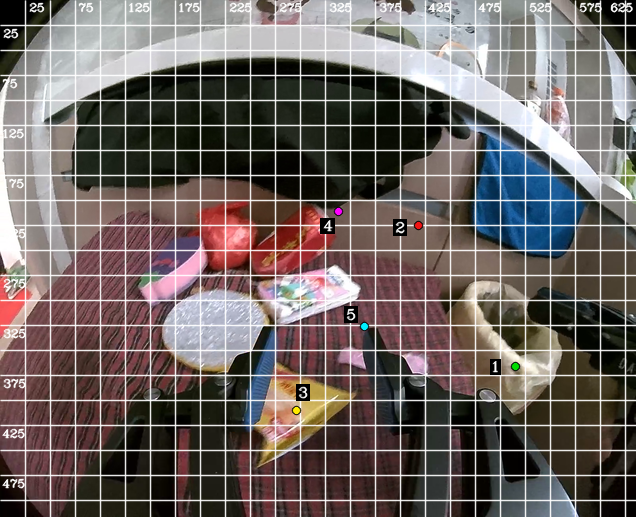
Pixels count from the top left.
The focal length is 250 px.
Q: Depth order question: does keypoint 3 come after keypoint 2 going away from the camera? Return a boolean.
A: False
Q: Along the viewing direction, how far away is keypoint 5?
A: 269 millimetres
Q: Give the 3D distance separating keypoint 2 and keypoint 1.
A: 262 millimetres
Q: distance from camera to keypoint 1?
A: 227 millimetres
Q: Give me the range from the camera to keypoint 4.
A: 358 millimetres
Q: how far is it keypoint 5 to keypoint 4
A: 177 millimetres
